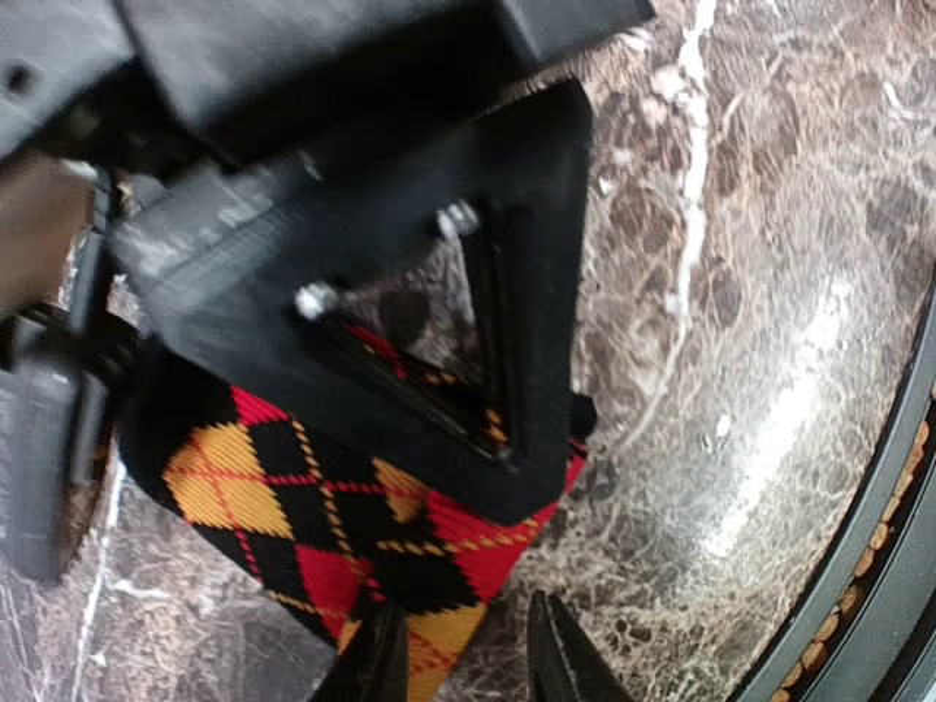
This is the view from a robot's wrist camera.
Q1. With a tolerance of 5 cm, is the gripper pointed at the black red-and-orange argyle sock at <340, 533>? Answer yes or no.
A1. Yes.

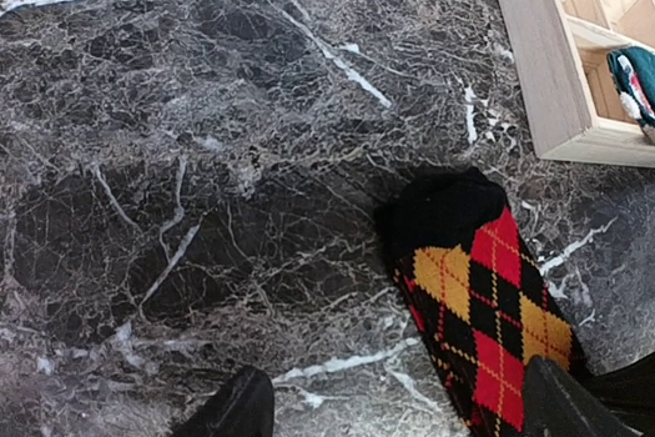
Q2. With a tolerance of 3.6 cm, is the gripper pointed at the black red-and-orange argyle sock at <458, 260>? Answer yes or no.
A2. No.

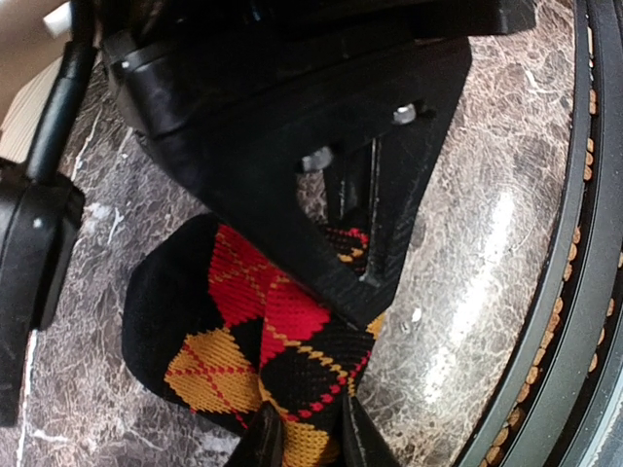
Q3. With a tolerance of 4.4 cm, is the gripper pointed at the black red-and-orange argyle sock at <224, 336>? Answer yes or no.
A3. Yes.

